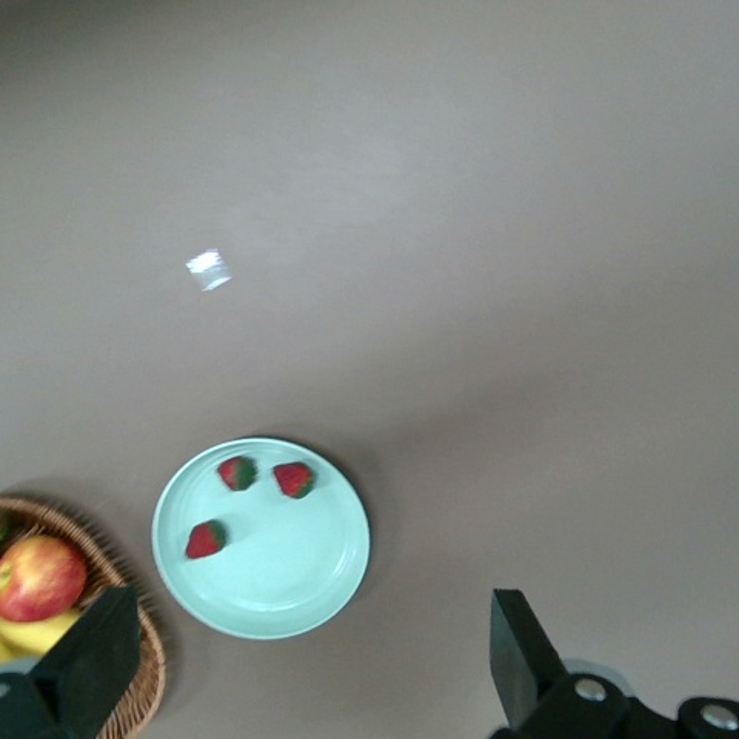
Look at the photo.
Question: Determine if the plate located at (302, 570) is positioned left of the end effector. True or false?
Answer: true

Question: What is the forward (approach-axis) distance from the jaw tips to the plate located at (302, 570)?
Answer: 39.2 centimeters

Question: How far are the tips of the gripper jaws from the red-yellow apple located at (40, 576)?
Answer: 44.8 centimeters

